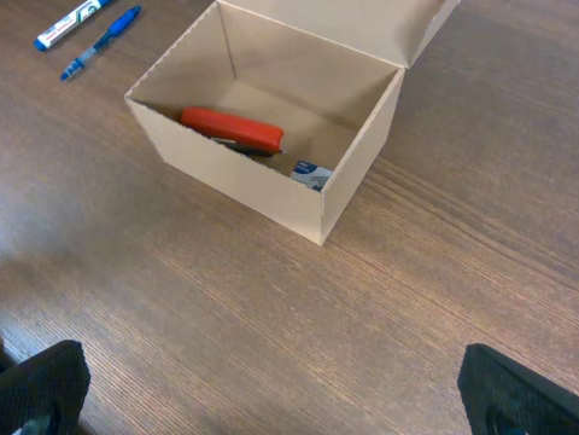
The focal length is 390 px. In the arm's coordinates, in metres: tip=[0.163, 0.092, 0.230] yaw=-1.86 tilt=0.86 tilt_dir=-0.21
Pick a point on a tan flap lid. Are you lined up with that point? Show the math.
Tan flap lid: at (387, 28)
Spot straight below the gripper: (300, 386)
Offset right in the image ≈ 0.083 m
Offset up in the image ≈ 0.285 m
Image right, in the arm's axes = (cos(yaw), sin(yaw)) = (cos(-1.86), sin(-1.86)) = (-0.285, -0.958)
Image up, in the arm's axes = (-sin(yaw), cos(yaw)) = (0.958, -0.285)
Move = offset right × image right + offset up × image up = 0.083 × (-0.285, -0.958) + 0.285 × (0.958, -0.285) = (0.249, -0.161) m
New position = tip + move = (0.163, 0.092) + (0.249, -0.161) = (0.412, -0.069) m
Distance to move = √(0.249² + (-0.161)²) = 0.297 m
Lined up (within 0.02 m)? 0.297 ≥ 0.02, so no
